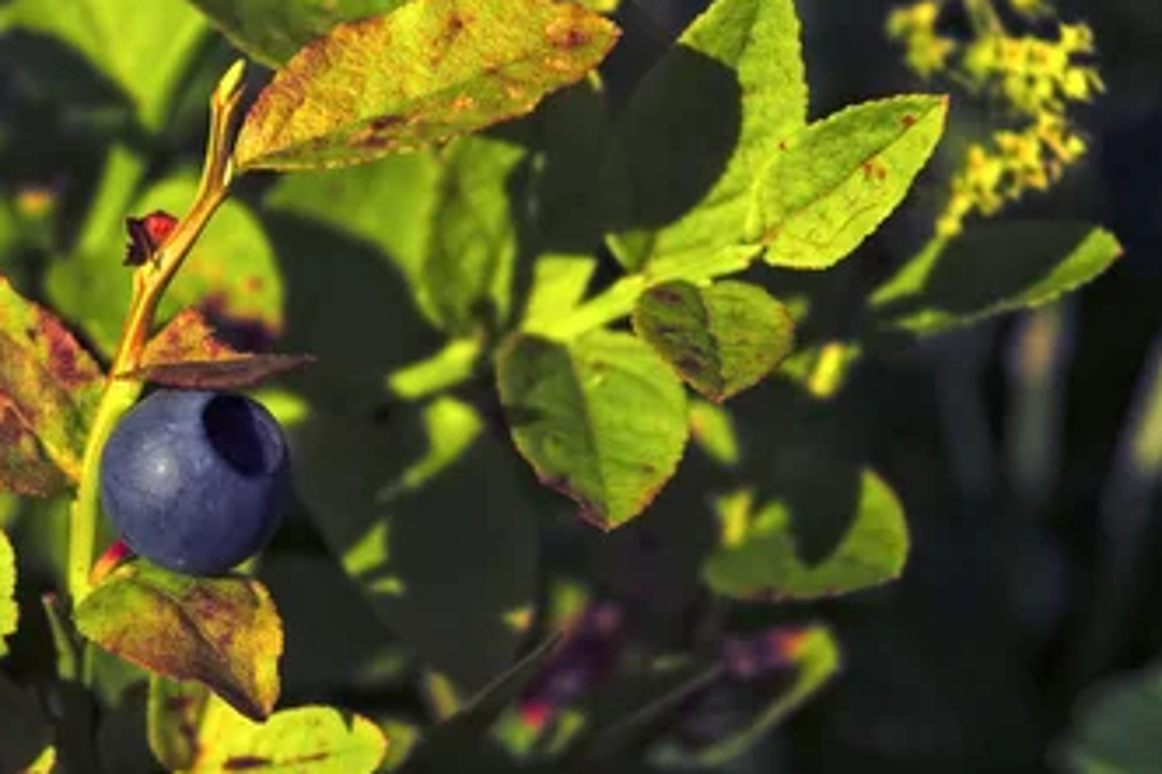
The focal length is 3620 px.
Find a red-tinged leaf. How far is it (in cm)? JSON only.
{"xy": [418, 78], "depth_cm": 15.4}
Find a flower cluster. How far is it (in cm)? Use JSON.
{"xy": [1006, 82], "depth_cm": 17.5}
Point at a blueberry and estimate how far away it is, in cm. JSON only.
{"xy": [197, 481], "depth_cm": 15.1}
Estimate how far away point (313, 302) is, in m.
0.184
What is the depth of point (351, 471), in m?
0.180
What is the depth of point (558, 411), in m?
0.168
